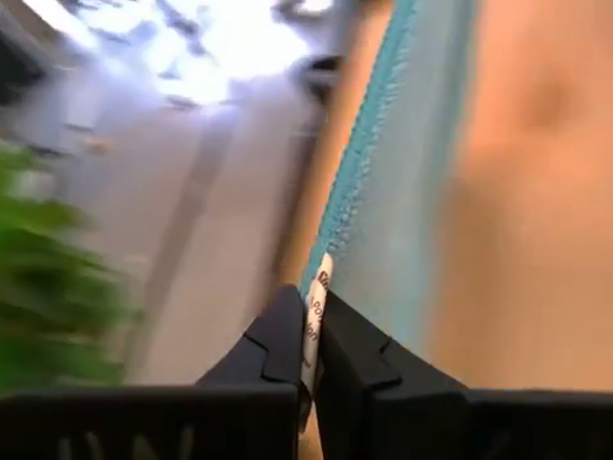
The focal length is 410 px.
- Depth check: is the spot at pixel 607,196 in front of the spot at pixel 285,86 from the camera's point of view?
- Yes
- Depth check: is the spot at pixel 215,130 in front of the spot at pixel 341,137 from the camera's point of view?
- No
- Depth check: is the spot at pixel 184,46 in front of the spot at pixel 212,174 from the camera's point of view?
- No
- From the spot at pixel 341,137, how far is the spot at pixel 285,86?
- Approximately 5.8 ft.
